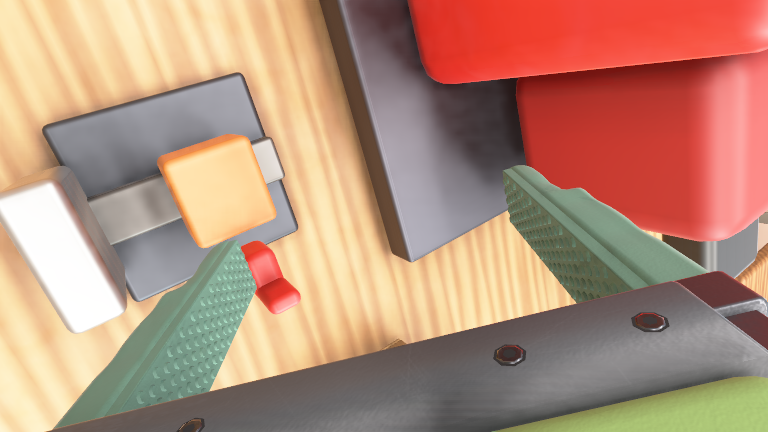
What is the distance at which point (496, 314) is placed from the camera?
0.44 metres

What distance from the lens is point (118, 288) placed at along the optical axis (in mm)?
203

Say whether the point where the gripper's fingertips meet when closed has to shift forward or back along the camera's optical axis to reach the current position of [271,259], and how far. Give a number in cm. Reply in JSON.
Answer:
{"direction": "forward", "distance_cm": 3.3}

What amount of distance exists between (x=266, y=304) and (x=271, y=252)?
0.03m

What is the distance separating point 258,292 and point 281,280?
0.01 meters

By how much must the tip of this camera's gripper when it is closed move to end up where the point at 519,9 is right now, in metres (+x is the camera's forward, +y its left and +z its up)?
(0.030, -0.069, 0.106)

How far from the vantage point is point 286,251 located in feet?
1.04

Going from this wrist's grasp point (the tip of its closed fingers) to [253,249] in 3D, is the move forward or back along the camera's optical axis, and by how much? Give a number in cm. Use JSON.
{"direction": "forward", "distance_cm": 3.7}

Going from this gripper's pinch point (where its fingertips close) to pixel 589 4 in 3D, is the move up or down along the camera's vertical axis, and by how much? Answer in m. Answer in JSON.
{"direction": "up", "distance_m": 0.094}

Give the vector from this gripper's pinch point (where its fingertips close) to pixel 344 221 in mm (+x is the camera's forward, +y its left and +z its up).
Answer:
(151, 26, 2)

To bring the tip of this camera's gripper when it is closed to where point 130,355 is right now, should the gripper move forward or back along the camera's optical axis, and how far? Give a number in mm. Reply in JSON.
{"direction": "back", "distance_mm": 68}

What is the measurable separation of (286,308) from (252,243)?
0.04m

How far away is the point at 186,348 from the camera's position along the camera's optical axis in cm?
12.8

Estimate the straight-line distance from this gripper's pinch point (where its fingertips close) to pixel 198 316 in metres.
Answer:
0.08

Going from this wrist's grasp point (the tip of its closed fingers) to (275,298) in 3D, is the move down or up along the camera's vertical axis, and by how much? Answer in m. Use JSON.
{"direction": "down", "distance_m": 0.031}

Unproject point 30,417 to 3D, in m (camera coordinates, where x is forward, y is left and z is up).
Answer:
(0.257, 0.203, -0.116)

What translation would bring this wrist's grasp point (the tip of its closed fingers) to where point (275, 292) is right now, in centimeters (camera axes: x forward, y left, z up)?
(2.3, 4.7, -2.9)

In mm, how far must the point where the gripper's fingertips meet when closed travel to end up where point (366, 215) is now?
161

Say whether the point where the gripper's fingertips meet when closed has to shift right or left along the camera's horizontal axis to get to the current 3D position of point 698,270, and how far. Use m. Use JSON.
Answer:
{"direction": "right", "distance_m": 0.067}

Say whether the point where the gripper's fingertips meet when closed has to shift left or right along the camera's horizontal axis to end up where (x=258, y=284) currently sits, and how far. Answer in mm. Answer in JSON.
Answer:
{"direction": "left", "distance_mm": 58}
